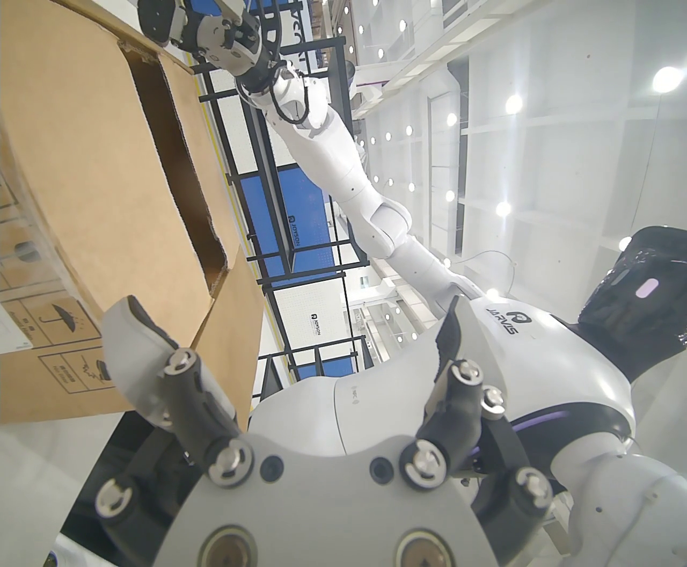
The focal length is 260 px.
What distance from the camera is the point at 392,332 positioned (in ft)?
19.229

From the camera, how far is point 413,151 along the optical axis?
5.691 m

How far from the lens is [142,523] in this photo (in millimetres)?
55

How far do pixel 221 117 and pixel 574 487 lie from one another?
3.298m

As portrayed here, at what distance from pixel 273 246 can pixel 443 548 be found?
3294 mm

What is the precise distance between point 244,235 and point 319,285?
1122mm

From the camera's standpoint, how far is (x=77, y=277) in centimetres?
11.6

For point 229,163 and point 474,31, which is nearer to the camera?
point 229,163

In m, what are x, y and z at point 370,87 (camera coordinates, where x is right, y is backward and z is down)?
(0.891, -5.326, -4.288)

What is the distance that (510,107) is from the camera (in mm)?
3830

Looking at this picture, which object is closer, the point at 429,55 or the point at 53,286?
the point at 53,286

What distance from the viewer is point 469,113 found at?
437.2 cm

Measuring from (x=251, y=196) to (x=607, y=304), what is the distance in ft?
10.014

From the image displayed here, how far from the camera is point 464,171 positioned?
4908 millimetres

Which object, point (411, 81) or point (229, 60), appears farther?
point (411, 81)

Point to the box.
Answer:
(81, 177)

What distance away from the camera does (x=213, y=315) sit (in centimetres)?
26.1

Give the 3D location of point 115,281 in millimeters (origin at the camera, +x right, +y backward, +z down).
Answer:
(-119, -139, -4)
